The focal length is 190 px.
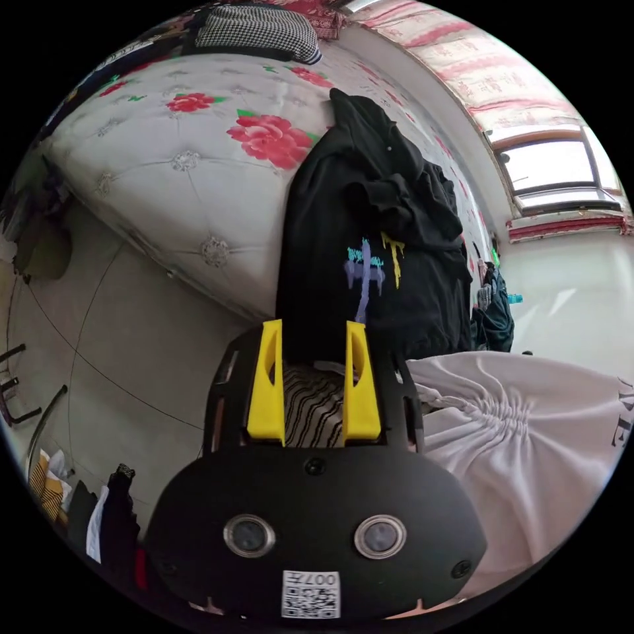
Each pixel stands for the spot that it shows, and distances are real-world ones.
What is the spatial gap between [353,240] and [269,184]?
110 mm

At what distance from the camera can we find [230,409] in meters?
0.065

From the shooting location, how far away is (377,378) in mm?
81

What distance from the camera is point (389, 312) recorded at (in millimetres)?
227

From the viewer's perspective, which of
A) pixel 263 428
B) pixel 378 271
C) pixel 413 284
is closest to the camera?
pixel 263 428

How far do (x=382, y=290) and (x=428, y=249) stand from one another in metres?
0.165

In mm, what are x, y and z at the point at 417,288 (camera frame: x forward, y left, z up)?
(266, -154, 54)

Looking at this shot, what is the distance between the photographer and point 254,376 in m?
0.079

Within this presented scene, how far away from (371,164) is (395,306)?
21.5cm

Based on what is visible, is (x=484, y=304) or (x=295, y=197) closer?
(x=295, y=197)

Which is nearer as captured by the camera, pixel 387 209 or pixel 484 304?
pixel 387 209

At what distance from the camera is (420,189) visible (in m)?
0.249

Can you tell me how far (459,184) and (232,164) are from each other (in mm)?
1232

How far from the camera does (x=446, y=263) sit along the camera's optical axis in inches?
13.19

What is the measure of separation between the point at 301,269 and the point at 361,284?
0.069 meters

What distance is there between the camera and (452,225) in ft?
0.965

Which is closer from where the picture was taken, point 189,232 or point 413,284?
point 189,232

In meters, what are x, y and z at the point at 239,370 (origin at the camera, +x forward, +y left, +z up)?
(0.081, 0.037, -0.022)

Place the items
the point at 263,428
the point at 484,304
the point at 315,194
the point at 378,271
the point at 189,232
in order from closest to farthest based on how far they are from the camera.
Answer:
the point at 263,428 → the point at 189,232 → the point at 315,194 → the point at 378,271 → the point at 484,304

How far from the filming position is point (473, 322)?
1.602 ft

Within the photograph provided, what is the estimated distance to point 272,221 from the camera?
16.1cm

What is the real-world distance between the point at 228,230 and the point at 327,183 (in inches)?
4.94

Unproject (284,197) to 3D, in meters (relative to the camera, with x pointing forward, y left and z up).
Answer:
(0.167, 0.036, 0.130)
